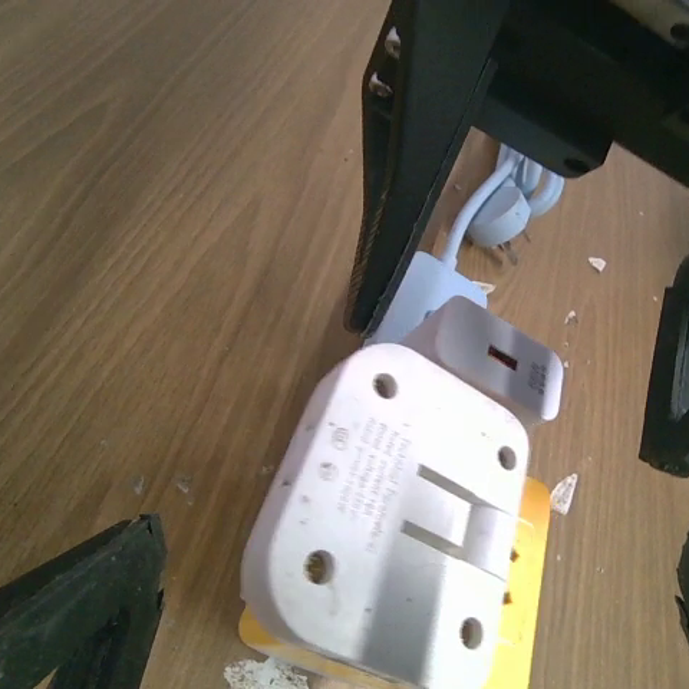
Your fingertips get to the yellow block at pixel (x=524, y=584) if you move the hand 3 cm right, 4 cm down and 3 cm forward.
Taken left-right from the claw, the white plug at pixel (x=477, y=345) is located 2 cm right.
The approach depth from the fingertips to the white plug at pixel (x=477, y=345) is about 9 cm.
